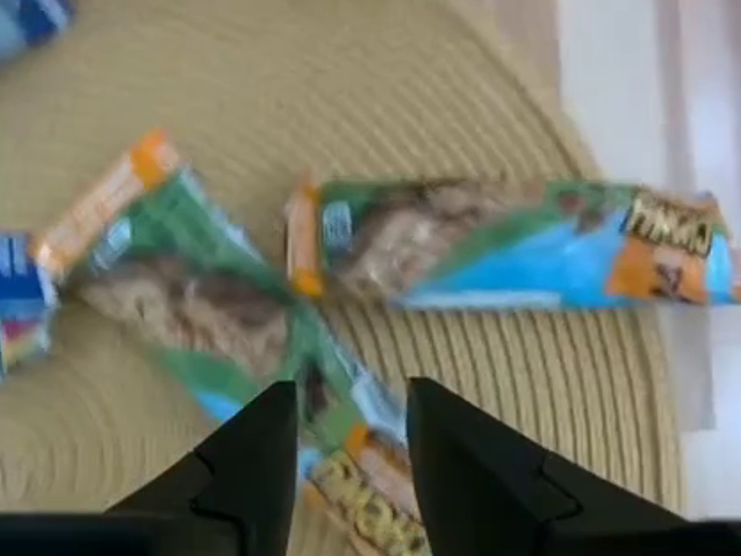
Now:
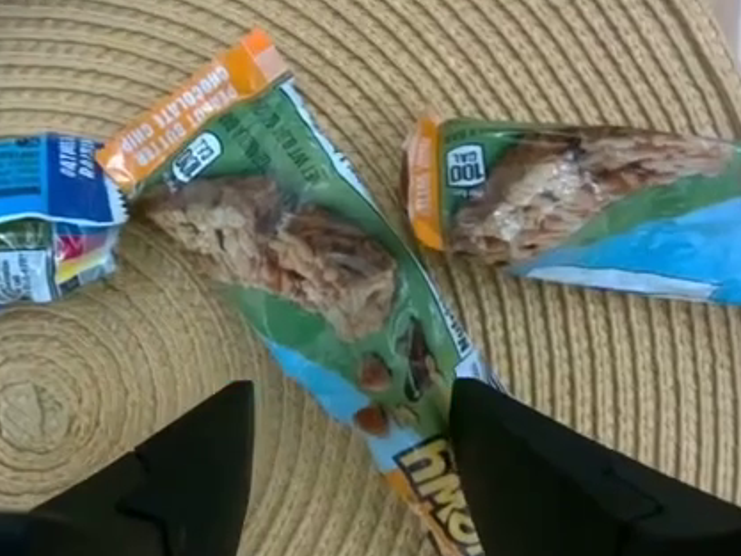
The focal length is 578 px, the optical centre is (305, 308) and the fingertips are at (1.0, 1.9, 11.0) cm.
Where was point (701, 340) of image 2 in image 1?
[563, 339]
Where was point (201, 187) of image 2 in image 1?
[119, 266]
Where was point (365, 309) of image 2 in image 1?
[265, 351]
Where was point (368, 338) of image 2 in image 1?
[272, 375]
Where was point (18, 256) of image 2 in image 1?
out of view
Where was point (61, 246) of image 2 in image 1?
[4, 329]
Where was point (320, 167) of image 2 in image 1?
[216, 239]
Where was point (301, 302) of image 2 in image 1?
[214, 352]
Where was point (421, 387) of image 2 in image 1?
[319, 411]
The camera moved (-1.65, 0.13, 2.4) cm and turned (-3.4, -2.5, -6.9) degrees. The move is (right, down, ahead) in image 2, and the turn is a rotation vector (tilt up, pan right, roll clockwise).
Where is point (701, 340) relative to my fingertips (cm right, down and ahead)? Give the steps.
In image 1: (563, 339)
Lens distortion: small
Corrected for the turn = (563, 339) rotated by (3.4, 2.5, 6.9) degrees = (589, 338)
Shift in x = 589 - 701 = -112 px
Pixels from centre = 589 - 305 = 284 px
Depth = (focal length * move right - pixels from centre * move ahead) / shift = (578 * (-1.65) - 284 * 2.4) / (-112) = (-953.7 - 681.6) / (-112) = -1635.3 / (-112) = 14.6 cm
Right of the camera = (x - centre x) * depth / focal length = (701 - 305) * 14.6 / 578 = 10.0 cm
Down from the camera = (y - centre y) * depth / focal length = (340 - 308) * 14.6 / 578 = 0.8 cm
Offset = (right, down, depth) - fingertips = (10.0, 0.8, 14.6) - (1.0, 1.9, 11.0) = (9.0, -1.1, 3.6) cm
Between the fingers? no
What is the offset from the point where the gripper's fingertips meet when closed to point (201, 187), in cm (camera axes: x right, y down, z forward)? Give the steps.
In image 1: (119, 266)
Lens distortion: small
Corrected for the turn = (119, 266) rotated by (3.4, 2.5, 6.9) degrees = (154, 212)
Shift in x = 154 - 201 = -47 px
Pixels from centre = 154 - 305 = -151 px
Depth = (focal length * move right - pixels from centre * move ahead) / shift = (578 * (-1.65) - (-151) * 2.4) / (-47) = (-953.7 - (-362.4)) / (-47) = -591.3 / (-47) = 12.6 cm
Right of the camera = (x - centre x) * depth / focal length = (201 - 305) * 12.6 / 578 = -2.3 cm
Down from the camera = (y - centre y) * depth / focal length = (187 - 308) * 12.6 / 578 = -2.6 cm
Offset = (right, down, depth) - fingertips = (-2.3, -2.6, 12.6) - (1.0, 1.9, 11.0) = (-3.3, -4.5, 1.6) cm
Between the fingers? no
